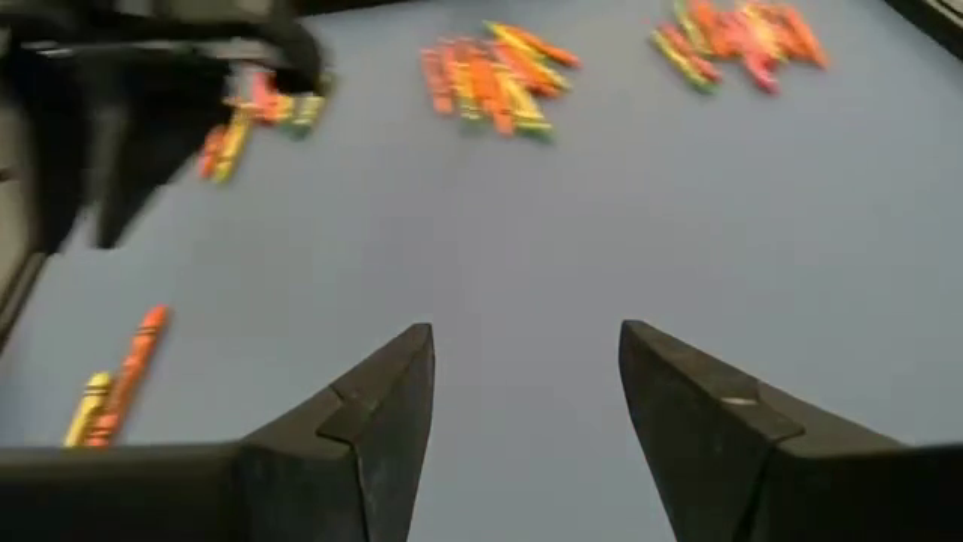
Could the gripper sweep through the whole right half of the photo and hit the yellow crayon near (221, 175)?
no

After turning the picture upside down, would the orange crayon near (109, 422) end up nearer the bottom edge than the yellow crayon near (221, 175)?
no

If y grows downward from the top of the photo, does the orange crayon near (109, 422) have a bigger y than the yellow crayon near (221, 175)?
yes

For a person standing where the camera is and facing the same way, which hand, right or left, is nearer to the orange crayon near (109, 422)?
left

